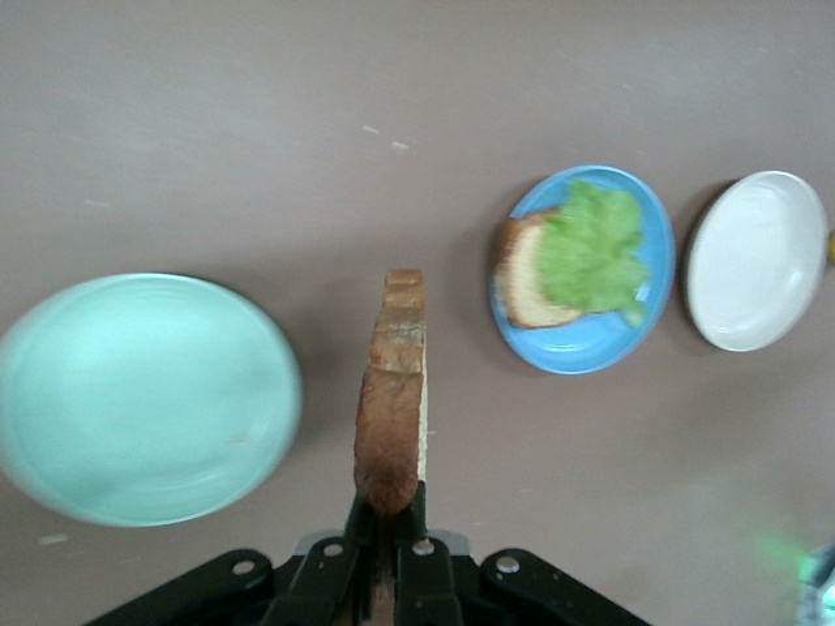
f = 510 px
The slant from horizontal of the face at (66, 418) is 13°.
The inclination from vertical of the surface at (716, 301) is 82°.
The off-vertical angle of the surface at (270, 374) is 74°.
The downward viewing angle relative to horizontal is 67°.
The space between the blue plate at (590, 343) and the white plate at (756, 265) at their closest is 2.1 cm.
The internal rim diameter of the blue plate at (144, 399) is 18.9 cm.
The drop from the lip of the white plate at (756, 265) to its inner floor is 1.5 cm.
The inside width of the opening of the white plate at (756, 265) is 19.4 cm.
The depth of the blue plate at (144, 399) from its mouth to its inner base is 1.3 cm.
